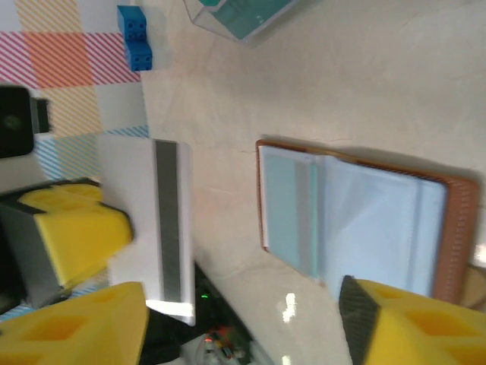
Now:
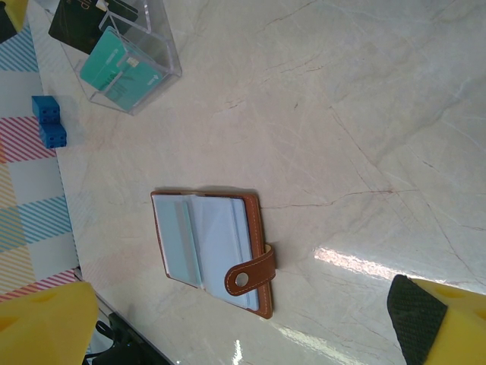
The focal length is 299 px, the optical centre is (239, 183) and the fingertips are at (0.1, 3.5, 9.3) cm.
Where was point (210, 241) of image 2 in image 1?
[351, 232]
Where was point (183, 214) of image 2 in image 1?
[308, 182]
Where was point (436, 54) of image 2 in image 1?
out of view
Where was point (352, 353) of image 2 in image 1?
out of view
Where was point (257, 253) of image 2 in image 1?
[445, 279]
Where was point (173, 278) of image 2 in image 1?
[272, 254]
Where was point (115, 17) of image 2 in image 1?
out of view
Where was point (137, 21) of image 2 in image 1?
out of view
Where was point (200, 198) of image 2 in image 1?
[349, 166]
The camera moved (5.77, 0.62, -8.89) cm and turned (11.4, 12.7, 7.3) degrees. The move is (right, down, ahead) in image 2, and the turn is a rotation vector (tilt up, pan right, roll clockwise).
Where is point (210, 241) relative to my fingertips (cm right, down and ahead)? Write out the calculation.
Match in image 1: (351, 232)
Lens distortion: small
With the camera's turn undone = (351, 232) rotated by (-11.4, -12.7, -7.3) degrees = (293, 280)
Disparity in x = 293 − 210 = 83 px
Pixels from centre = 293 − 239 = 54 px
Depth = (focal length × move right − pixels from centre × move ahead) ÷ disparity = (299 × 5.77 − 54 × (-8.89)) ÷ 83 = (1725.23 − (-480.06)) ÷ 83 = 2205.29 ÷ 83 = 26.6 cm
Right of the camera = (x − centre x) × depth ÷ focal length = (210 − 239) × 26.6 ÷ 299 = -2.6 cm
Down from the camera = (y − centre y) × depth ÷ focal length = (241 − 183) × 26.6 ÷ 299 = 5.2 cm
From the fingertips = (right, down, depth) − fingertips = (-2.6, 5.2, 26.6) − (0.1, 3.5, 9.3) = (-2.7, 1.7, 17.3) cm
Is that point where the fingertips would close? no
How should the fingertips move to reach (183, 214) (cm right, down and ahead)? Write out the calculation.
Match in image 1: (308, 182)
Lens distortion: small
With the camera's turn undone = (308, 182) rotated by (-11.4, -12.7, -7.3) degrees = (244, 237)
Disparity in x = 244 − 183 = 61 px
Pixels from centre = 244 − 239 = 5 px
Depth = (focal length × move right − pixels from centre × move ahead) ÷ disparity = (299 × 5.77 − 5 × (-8.89)) ÷ 61 = (1725.23 − (-44.45)) ÷ 61 = 1769.68 ÷ 61 = 29.0 cm
Right of the camera = (x − centre x) × depth ÷ focal length = (183 − 239) × 29.0 ÷ 299 = -5.4 cm
Down from the camera = (y − centre y) × depth ÷ focal length = (214 − 183) × 29.0 ÷ 299 = 3.0 cm
From the fingertips = (right, down, depth) − fingertips = (-5.4, 3.0, 29.0) − (0.1, 3.5, 9.3) = (-5.5, -0.5, 19.7) cm
Is that point where the fingertips would close? no
